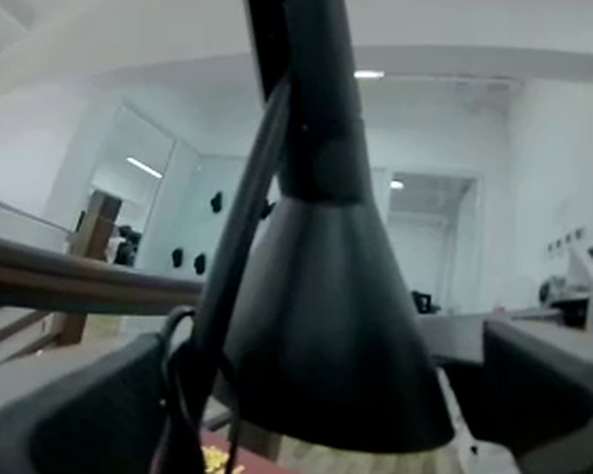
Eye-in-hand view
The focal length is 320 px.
viewer distance to the surface at <28, 99> ... 3.22 m
the surface at <135, 90> camera depth ... 3.28 m
shallower of the surface at <75, 248> and the surface at <94, 3> ... The surface at <75, 248>
